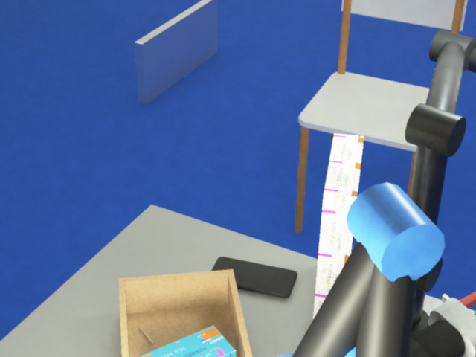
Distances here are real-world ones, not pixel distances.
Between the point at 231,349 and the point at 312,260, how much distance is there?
375mm

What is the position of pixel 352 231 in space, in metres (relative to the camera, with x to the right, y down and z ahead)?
(0.145, 0.067, 1.055)

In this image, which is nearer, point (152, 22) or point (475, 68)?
point (475, 68)

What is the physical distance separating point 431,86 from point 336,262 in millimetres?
324

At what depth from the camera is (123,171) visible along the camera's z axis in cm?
332.0

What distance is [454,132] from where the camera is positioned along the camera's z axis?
119.2 cm

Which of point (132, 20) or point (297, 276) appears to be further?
point (132, 20)

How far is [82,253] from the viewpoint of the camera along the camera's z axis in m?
2.87

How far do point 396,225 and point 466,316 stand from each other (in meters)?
0.22

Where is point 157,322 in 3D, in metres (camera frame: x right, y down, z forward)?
(-0.141, 0.252, 1.460)

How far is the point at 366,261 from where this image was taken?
102.7 cm

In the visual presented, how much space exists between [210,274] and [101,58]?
2.93m

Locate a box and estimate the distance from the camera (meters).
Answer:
[337, 212], 1.304 meters

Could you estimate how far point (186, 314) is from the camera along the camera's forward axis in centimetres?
147.7

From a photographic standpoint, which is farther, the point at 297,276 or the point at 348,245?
the point at 297,276

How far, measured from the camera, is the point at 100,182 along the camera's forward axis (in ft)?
10.66

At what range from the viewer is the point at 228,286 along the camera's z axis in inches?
57.60

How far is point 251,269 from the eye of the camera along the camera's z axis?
5.179 ft
